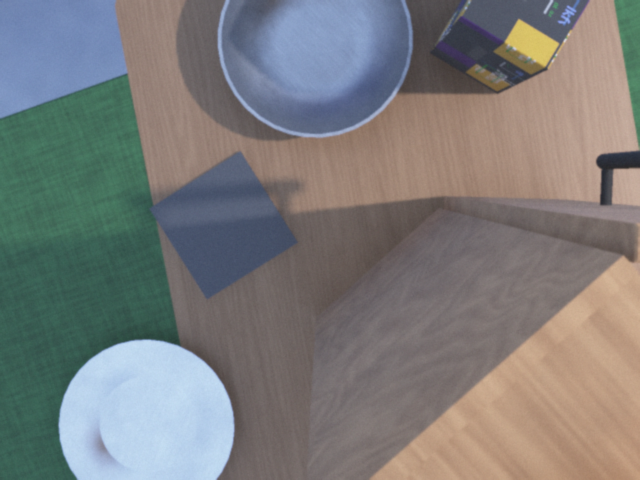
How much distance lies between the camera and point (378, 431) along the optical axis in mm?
433

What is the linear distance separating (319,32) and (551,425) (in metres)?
0.650

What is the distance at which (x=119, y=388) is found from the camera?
3.259 feet

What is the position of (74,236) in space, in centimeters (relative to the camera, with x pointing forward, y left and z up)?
(99.0, 22.8, 0.3)

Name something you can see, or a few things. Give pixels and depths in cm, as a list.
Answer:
- plate (146, 416): 99.5 cm
- tile (223, 225): 98.4 cm

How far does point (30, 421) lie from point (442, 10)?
0.540 meters

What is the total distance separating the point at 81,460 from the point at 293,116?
1.223 ft

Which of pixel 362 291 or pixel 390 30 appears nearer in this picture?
pixel 362 291

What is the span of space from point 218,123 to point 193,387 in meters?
0.245

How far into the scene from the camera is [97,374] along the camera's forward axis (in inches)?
38.77

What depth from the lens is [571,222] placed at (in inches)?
18.77

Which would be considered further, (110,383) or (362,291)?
(110,383)

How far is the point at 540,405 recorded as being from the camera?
38.2 centimetres

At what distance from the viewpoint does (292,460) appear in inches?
39.40

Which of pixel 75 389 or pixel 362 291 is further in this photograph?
pixel 75 389

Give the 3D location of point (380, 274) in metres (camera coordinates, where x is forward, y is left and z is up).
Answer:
(0.893, -0.051, -0.029)

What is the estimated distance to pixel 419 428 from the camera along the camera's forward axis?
38.9 centimetres

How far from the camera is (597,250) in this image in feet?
1.350
